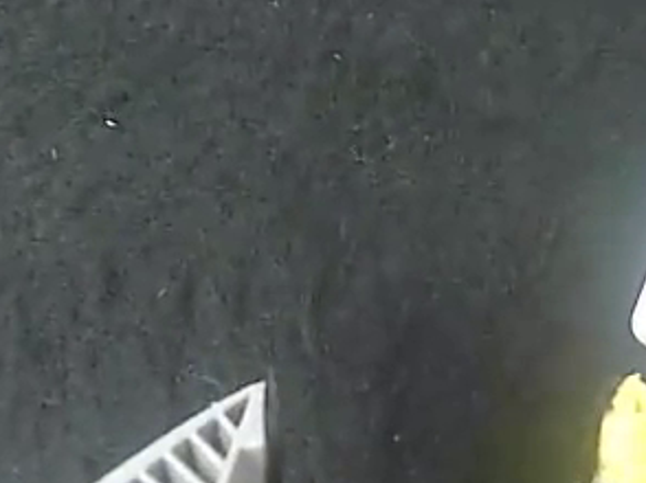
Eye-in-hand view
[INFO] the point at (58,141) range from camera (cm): 18.6
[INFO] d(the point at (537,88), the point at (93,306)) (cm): 8.8
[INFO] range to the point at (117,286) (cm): 17.6
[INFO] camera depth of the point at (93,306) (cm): 17.5
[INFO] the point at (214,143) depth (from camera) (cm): 18.3
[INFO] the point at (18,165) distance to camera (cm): 18.5
